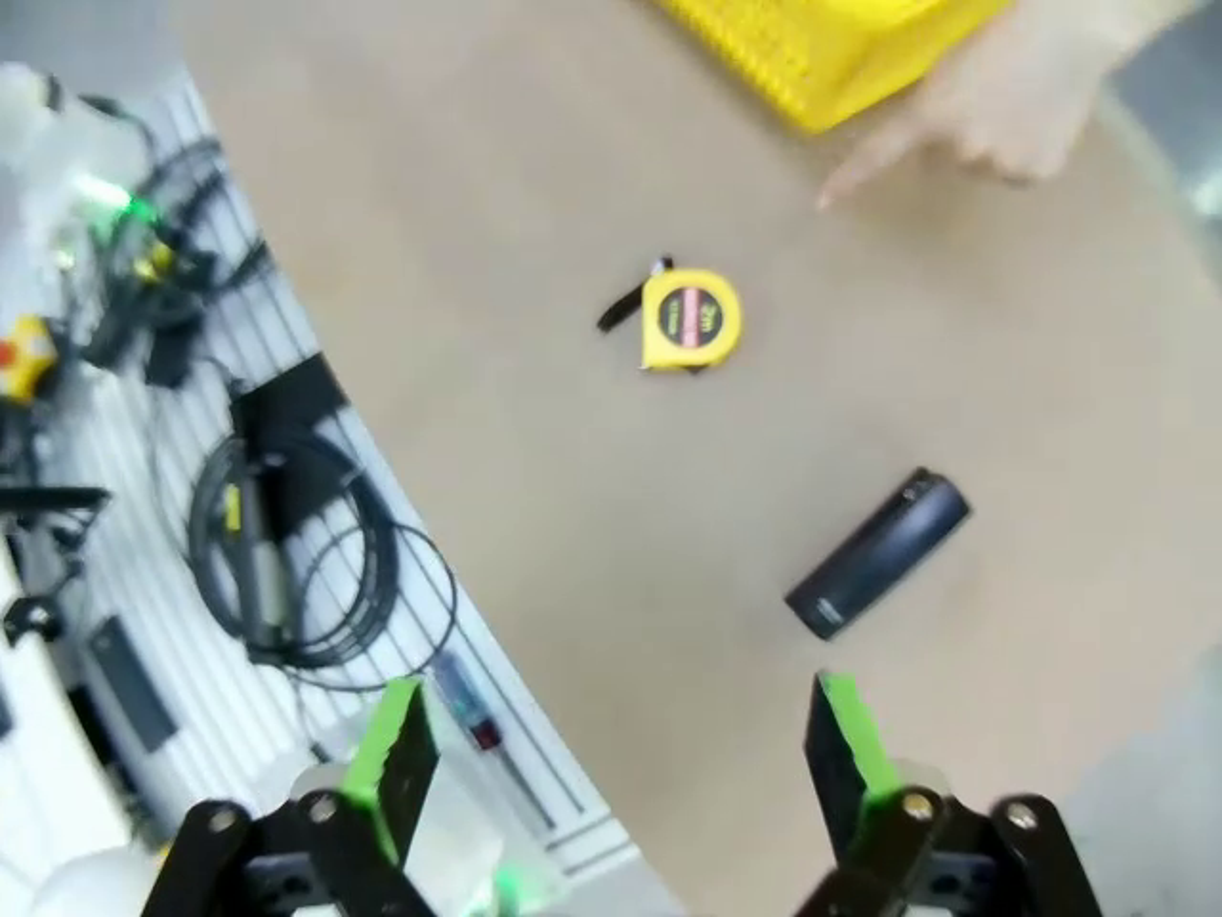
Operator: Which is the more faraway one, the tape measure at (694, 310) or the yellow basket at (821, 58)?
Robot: The tape measure is farther.
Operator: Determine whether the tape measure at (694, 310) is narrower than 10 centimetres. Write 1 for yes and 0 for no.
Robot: 1
